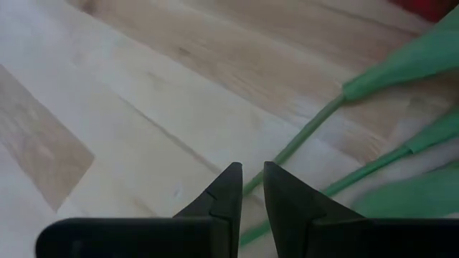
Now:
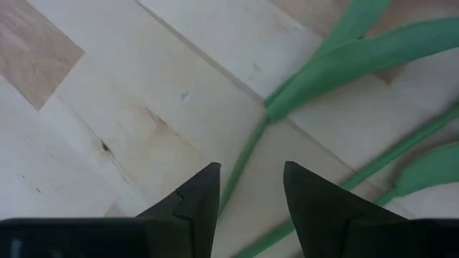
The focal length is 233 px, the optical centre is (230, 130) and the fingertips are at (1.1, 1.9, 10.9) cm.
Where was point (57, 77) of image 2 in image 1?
[73, 181]
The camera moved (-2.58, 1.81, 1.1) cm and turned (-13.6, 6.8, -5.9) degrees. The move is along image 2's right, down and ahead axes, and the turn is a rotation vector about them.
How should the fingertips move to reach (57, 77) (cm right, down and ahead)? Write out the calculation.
Same point in image 1: (73, 181)
Lens distortion: small
With the camera's turn undone = (73, 181) rotated by (13.6, -6.8, 5.9) degrees = (30, 108)
Parallax in y = 108 - 77 = 31 px
Pixels from centre = 108 - 130 = -22 px
Depth = (focal length × move down - pixels from centre × move ahead) / parallax = (233 × 1.81 - (-22) × 1.1) / 31 = (421.73 - (-24.2)) / 31 = 445.93 / 31 = 14.4 cm
Right of the camera = (x - centre x) × depth / focal length = (57 - 230) × 14.4 / 233 = -10.7 cm
Down from the camera = (y - centre y) × depth / focal length = (77 - 130) × 14.4 / 233 = -3.3 cm
Offset = (right, down, depth) - fingertips = (-10.7, -3.3, 14.4) - (1.1, 1.9, 10.9) = (-11.8, -5.2, 3.5) cm
Between the fingers? no
